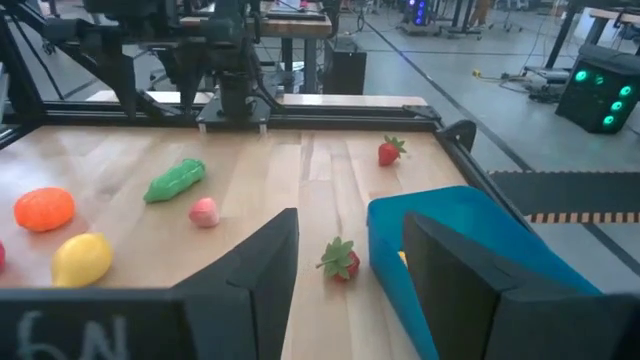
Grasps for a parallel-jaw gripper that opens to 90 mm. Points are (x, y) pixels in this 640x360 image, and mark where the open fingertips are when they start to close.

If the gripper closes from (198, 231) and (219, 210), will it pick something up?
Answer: Yes

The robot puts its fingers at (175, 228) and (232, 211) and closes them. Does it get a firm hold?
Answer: Yes

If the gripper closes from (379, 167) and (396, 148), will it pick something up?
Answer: Yes

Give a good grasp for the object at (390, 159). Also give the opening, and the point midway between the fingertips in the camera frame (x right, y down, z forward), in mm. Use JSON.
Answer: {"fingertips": [[371, 155], [410, 161]], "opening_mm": 60, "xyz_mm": [110, -32, 501]}

